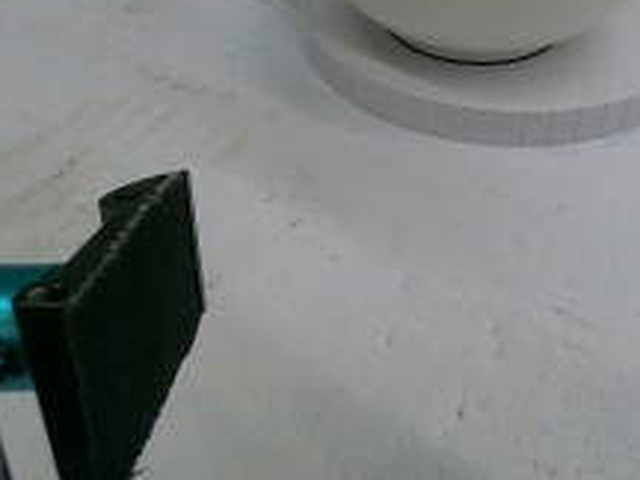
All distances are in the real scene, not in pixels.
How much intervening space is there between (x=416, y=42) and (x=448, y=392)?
0.447ft

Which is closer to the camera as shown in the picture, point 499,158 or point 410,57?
point 499,158

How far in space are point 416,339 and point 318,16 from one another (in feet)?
0.503

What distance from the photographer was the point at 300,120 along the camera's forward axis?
0.240m

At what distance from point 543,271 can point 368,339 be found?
5.6 centimetres

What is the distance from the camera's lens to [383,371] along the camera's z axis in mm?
164

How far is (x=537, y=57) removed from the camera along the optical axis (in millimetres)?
237

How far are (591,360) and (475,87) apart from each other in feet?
0.351

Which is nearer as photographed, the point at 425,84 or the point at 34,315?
the point at 34,315

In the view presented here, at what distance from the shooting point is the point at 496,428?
0.495ft

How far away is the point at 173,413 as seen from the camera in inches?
6.30

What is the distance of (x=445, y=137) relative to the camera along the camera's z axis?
0.227m

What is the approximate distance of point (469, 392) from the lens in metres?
0.158

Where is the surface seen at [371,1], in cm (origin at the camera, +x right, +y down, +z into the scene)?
(1.8, -8.1, 21.8)

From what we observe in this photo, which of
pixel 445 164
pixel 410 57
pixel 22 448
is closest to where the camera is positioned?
pixel 22 448

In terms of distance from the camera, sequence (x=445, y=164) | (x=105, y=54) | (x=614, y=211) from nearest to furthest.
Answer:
(x=614, y=211)
(x=445, y=164)
(x=105, y=54)

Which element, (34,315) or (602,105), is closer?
(34,315)

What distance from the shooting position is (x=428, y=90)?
0.737 ft

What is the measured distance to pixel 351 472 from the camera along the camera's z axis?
14.6cm

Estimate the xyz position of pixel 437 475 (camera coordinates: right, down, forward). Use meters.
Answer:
(0.027, 0.054, 0.144)

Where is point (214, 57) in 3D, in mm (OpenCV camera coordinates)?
(-43, -76, 274)

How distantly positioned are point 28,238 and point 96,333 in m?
0.142

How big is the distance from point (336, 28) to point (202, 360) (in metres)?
0.149
